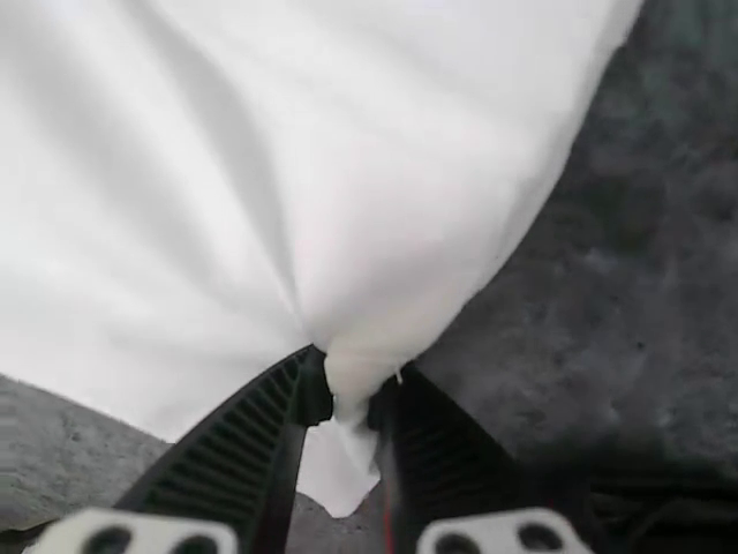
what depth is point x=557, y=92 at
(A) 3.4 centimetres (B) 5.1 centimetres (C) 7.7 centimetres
C

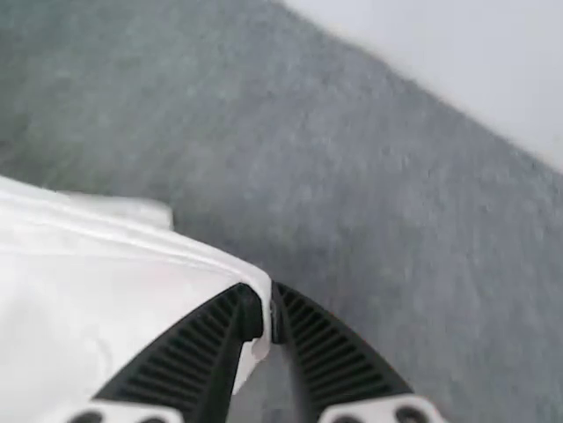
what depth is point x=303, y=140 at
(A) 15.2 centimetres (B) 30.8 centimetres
B

